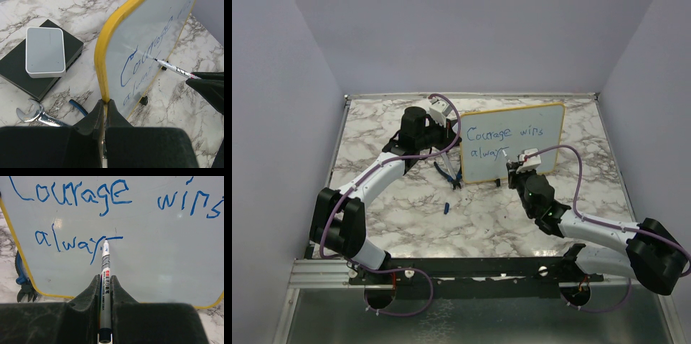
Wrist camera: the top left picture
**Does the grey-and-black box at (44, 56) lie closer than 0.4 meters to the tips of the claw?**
Yes

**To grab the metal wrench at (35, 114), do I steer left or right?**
My answer: left.

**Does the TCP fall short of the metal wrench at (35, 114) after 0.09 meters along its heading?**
No

